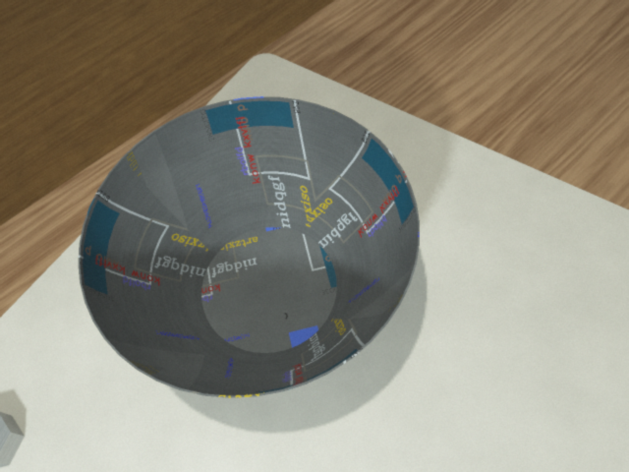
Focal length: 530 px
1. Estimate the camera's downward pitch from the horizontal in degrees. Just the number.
61
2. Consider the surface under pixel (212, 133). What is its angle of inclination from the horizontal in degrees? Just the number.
69
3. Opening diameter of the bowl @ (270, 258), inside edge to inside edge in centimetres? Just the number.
19.8
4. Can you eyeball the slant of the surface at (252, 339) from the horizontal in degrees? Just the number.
0
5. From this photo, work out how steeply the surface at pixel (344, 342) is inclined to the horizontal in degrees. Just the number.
60
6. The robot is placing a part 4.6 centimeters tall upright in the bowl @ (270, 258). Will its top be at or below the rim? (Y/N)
Y.
